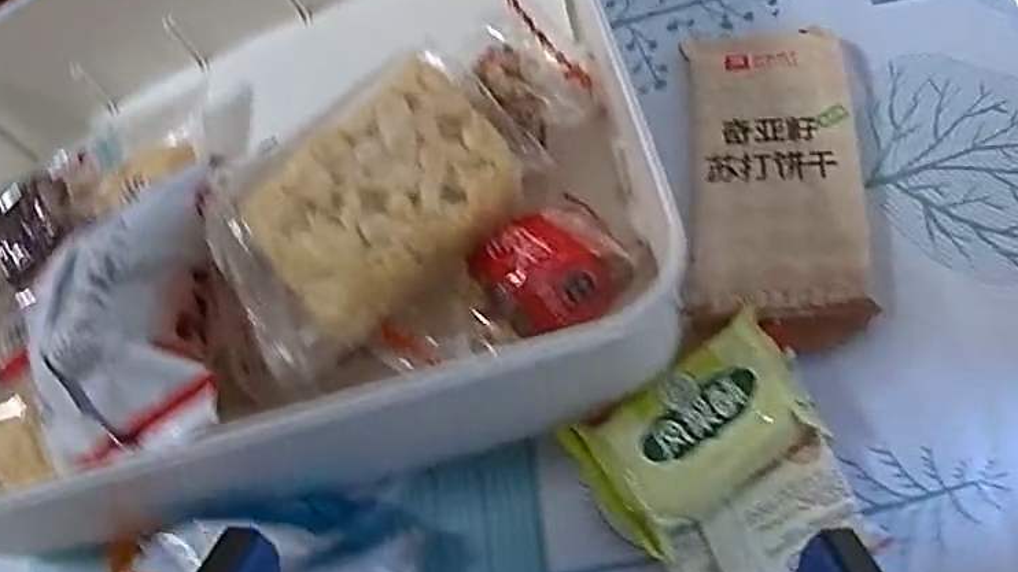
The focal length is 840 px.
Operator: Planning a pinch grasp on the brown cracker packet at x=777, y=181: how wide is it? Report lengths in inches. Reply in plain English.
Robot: About 2.3 inches.
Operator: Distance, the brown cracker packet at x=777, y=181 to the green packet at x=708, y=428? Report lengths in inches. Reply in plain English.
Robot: Estimated: 3.6 inches.
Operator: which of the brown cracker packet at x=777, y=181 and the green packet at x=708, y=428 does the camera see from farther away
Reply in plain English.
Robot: My answer is the brown cracker packet.
